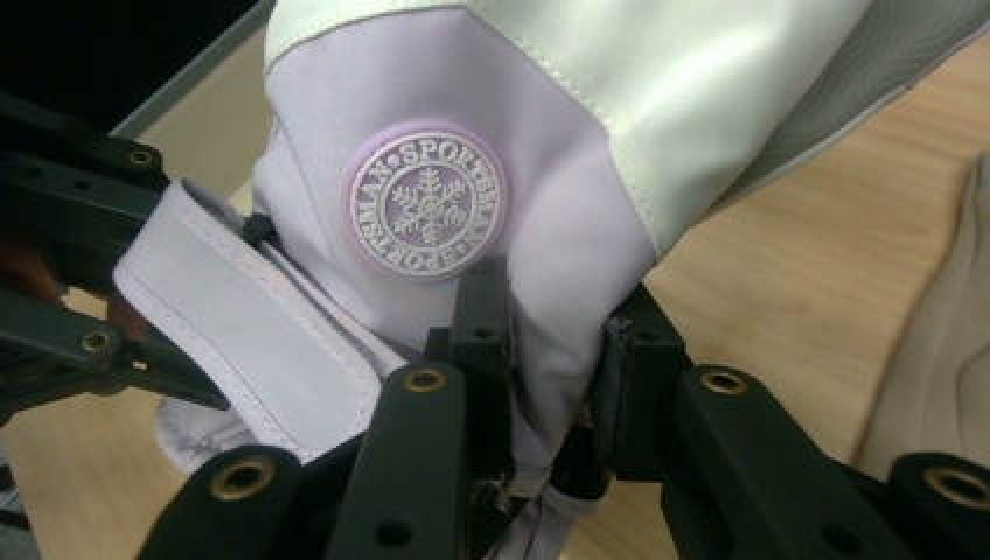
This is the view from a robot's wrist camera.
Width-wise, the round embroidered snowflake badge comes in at 1 in.
